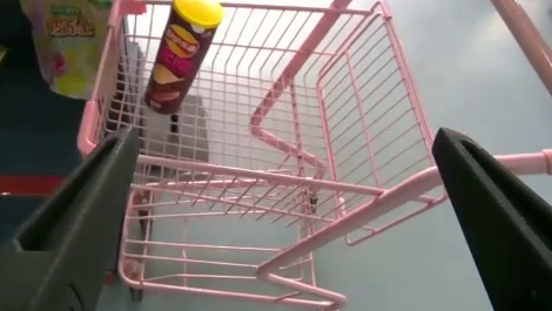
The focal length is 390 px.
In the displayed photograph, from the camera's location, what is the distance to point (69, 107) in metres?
0.701

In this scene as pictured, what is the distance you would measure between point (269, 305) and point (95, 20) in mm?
861

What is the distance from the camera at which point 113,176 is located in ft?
0.338

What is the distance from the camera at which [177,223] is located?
45.08 inches

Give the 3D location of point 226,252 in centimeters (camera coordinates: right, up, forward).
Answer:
(-15.2, -29.2, 114.3)

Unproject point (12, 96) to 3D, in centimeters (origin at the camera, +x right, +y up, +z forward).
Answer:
(-48.6, 10.8, 68.1)

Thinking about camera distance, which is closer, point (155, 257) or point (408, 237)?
point (155, 257)

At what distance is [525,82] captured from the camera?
212.6 centimetres

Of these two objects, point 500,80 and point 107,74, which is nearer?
point 107,74

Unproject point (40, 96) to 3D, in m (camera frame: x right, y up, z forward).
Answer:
(-0.442, 0.109, 0.696)

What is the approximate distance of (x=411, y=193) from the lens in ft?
1.432

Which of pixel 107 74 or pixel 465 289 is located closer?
pixel 107 74

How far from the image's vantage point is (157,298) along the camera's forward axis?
103.2cm

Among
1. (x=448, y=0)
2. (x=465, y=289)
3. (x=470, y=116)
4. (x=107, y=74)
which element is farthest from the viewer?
(x=448, y=0)

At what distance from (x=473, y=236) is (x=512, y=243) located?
0.59 inches

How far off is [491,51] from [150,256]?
208.8cm

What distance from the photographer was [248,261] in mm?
1149

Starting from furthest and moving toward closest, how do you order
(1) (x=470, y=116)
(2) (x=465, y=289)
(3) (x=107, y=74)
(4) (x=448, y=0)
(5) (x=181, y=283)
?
1. (4) (x=448, y=0)
2. (1) (x=470, y=116)
3. (2) (x=465, y=289)
4. (5) (x=181, y=283)
5. (3) (x=107, y=74)

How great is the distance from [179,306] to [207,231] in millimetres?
230

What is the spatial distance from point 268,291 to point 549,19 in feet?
8.439

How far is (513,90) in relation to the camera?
206.0 centimetres

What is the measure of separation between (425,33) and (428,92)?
1.435 ft

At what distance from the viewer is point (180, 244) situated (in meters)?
1.103
